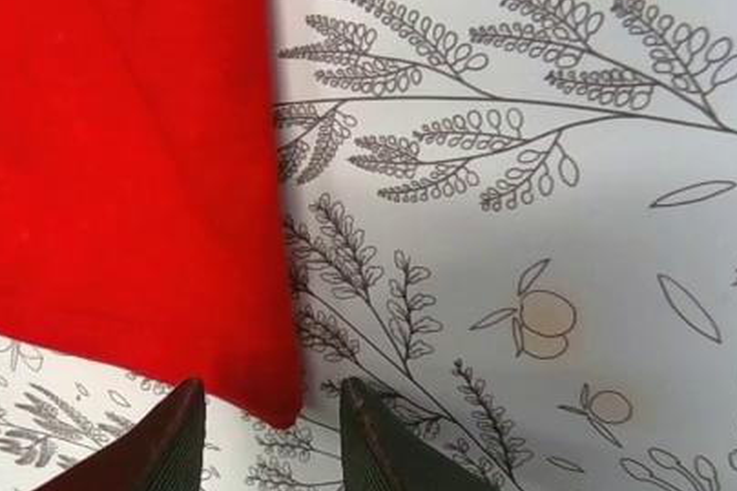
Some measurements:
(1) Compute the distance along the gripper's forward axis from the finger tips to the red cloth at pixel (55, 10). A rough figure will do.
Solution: 5 centimeters
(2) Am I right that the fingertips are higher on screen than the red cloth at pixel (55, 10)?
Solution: no
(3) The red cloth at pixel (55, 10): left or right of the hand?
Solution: left
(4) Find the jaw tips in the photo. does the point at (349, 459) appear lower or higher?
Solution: lower
